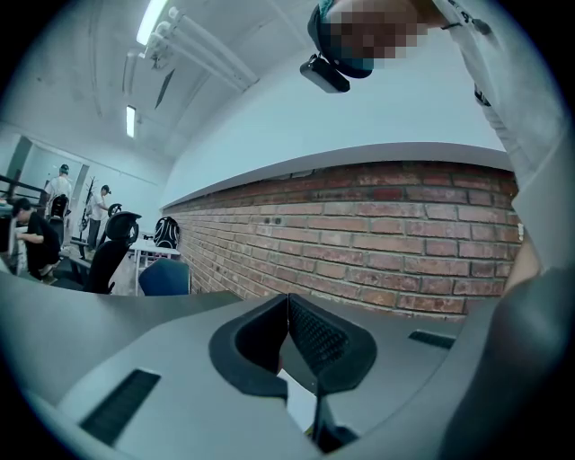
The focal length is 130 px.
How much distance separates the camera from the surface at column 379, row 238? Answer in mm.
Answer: It's 408 mm away.
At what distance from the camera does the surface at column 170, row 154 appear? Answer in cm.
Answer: 302.9 cm from the camera.
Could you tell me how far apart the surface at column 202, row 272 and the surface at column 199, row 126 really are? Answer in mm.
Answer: ~2925 mm
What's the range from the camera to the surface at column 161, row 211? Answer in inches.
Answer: Roughly 123.5 in.
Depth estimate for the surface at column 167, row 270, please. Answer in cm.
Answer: About 80.8 cm from the camera.
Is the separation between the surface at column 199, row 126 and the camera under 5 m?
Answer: Yep
